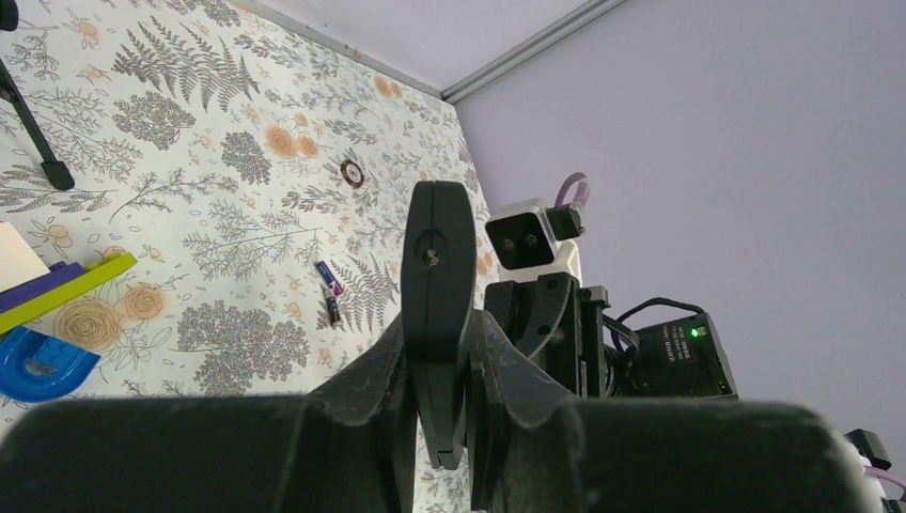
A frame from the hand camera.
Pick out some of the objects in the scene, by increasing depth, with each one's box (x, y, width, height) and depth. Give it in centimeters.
- purple plastic strip: [0, 262, 84, 51], 29.4 cm
- small black battery: [322, 285, 20, 42], 51.3 cm

